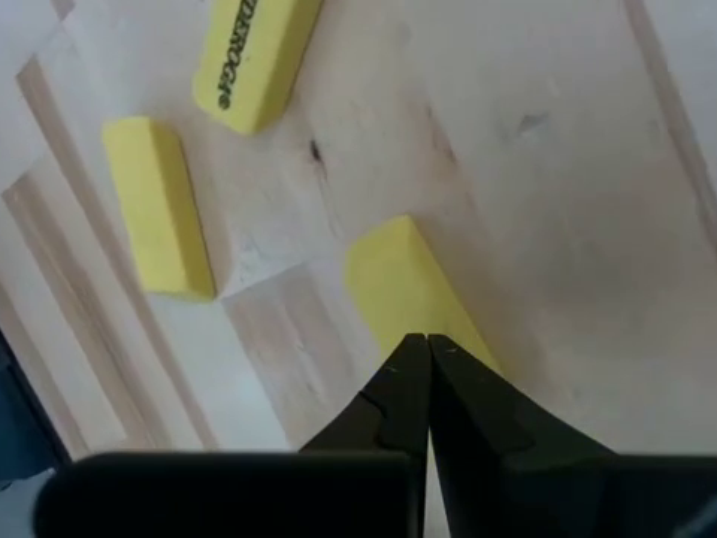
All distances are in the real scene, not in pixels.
> Please determine how far apart the spot at [369, 87] and the spot at [70, 323] are.
In the real scene, the spot at [369, 87] and the spot at [70, 323] are separated by 16.5 cm, point to point.
> how far is the spot at [675, 244] from the spot at [42, 202] in real life
Taking depth into account, the spot at [42, 202] and the spot at [675, 244] are 21.0 cm apart.
> Who's farther from the camera here, the spot at [91, 32] or the spot at [70, 323]?
Of the spot at [91, 32] and the spot at [70, 323], the one with the larger depth is the spot at [70, 323].
